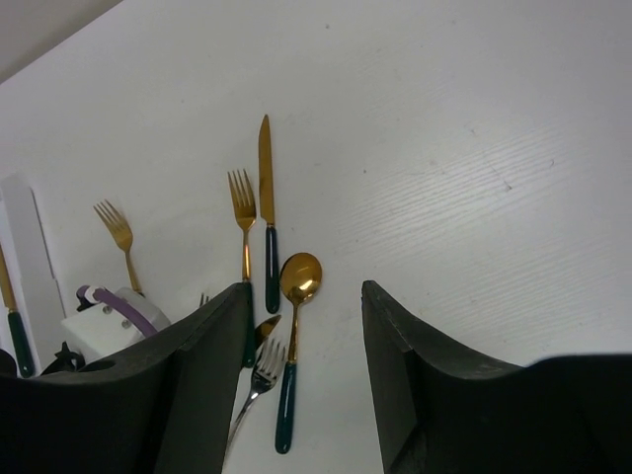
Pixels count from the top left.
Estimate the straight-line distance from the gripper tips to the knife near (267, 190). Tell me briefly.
The knife near (267, 190) is located 25.1 cm from the end effector's fingertips.
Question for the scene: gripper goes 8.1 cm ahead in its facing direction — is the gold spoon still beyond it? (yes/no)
yes
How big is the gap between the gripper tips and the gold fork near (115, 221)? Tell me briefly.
The gap between the jaw tips and the gold fork near (115, 221) is about 36.9 cm.
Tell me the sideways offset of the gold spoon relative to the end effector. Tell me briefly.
Measured left/right from the fingertips, the gold spoon sits 0.9 cm left.
